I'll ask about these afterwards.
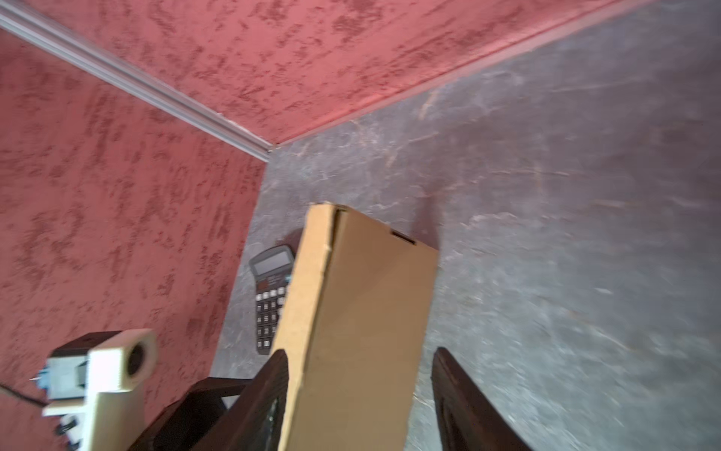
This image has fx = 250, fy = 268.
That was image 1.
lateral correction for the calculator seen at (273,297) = Left
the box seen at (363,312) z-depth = 180 mm
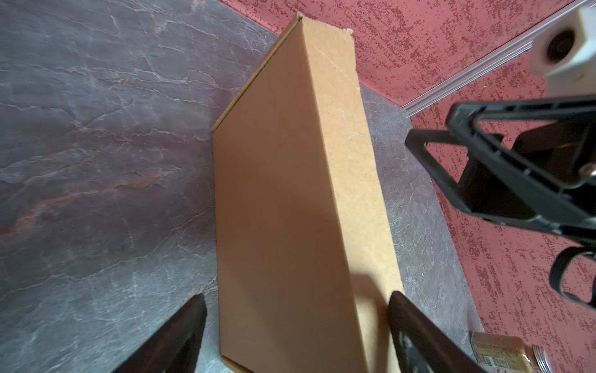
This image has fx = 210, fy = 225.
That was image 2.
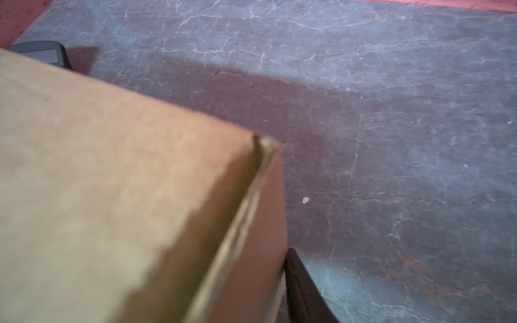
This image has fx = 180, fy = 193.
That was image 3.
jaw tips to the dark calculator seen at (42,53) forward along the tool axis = 267 mm
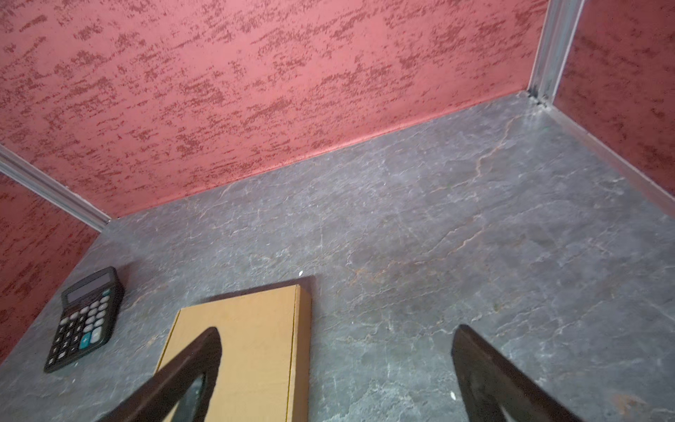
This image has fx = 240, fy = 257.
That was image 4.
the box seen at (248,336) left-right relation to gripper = Left
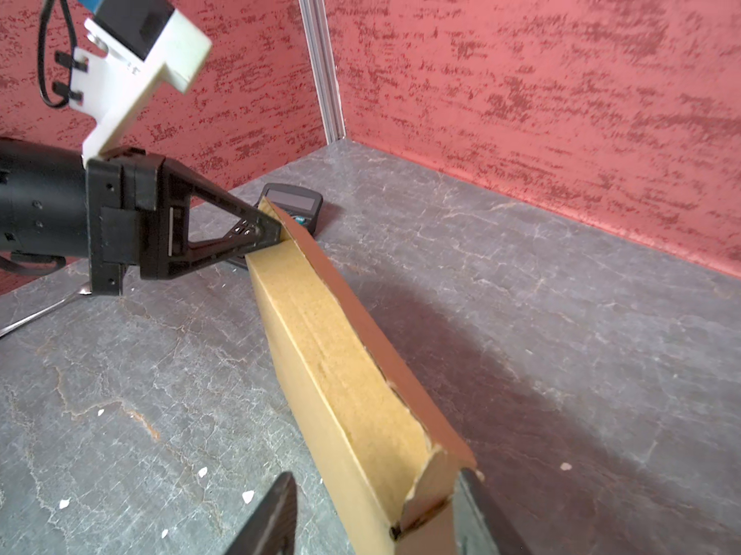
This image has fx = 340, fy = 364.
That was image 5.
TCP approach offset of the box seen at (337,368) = 73 mm
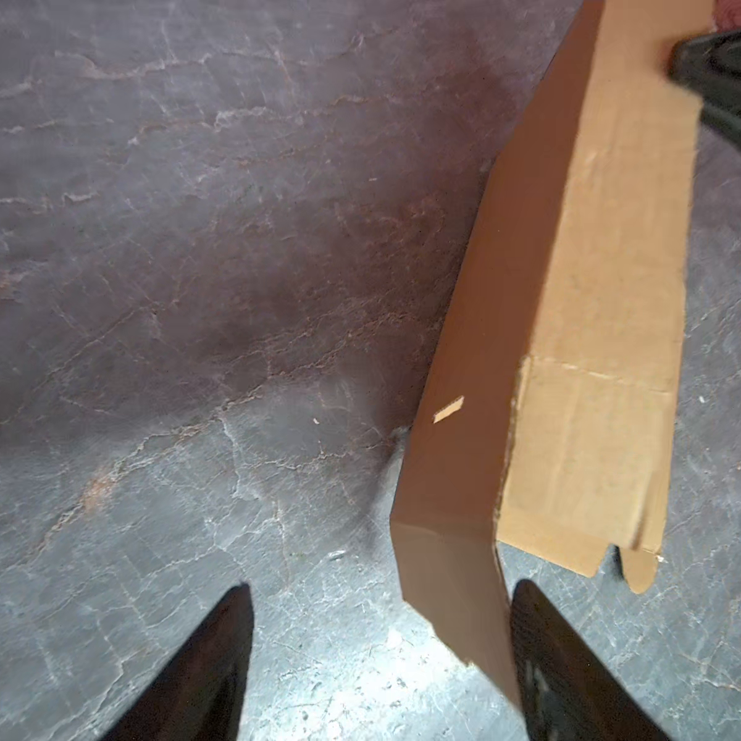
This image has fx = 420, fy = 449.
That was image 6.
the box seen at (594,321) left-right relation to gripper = Right
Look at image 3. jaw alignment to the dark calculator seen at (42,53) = Left by 334 mm, up by 96 mm
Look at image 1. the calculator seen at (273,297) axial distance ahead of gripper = 243 mm
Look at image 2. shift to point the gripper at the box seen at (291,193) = Left by 1 mm, up by 29 mm
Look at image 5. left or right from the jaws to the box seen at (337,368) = Left
